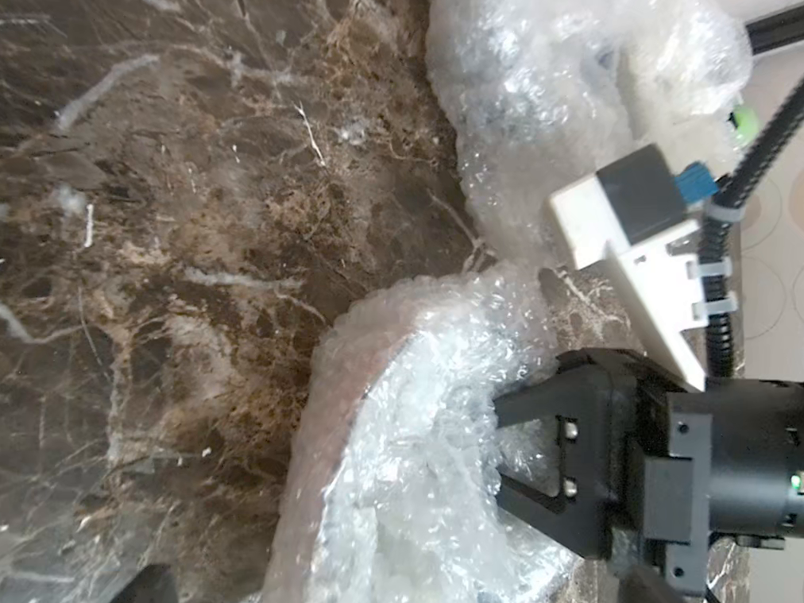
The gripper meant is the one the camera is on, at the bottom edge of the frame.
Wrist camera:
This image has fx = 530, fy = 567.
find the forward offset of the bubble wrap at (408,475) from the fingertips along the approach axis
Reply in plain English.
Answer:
The approach-axis offset between the TCP and the bubble wrap at (408,475) is 6.5 centimetres.
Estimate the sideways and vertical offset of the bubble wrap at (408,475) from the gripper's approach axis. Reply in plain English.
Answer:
In the gripper's frame, pointing the fingers straight at the bubble wrap at (408,475) calls for a shift of 0.4 centimetres to the right and 3.8 centimetres down.
